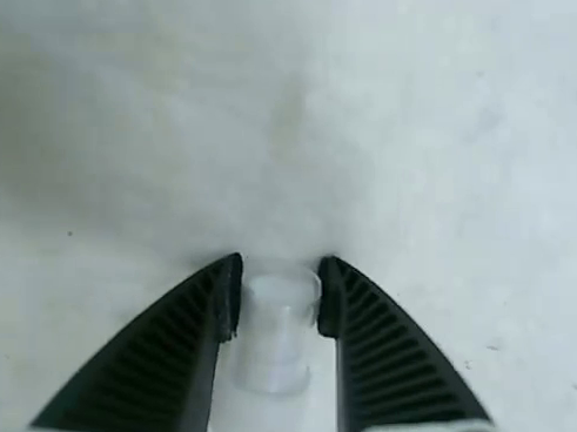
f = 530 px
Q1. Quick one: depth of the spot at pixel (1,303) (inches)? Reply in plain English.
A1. The spot at pixel (1,303) has a depth from the camera of 6.2 in.

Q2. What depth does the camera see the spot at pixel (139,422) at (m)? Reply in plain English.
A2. Measured from the camera, the spot at pixel (139,422) is 0.088 m away.

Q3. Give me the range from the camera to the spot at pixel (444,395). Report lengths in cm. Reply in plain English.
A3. The spot at pixel (444,395) appears at a camera distance of 9.2 cm.

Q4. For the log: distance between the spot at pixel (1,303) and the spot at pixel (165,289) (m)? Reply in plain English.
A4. The distance from the spot at pixel (1,303) to the spot at pixel (165,289) is 0.049 m.

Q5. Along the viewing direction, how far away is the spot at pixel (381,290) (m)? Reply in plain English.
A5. Measured from the camera, the spot at pixel (381,290) is 0.124 m away.

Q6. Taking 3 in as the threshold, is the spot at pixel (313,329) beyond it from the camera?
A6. yes

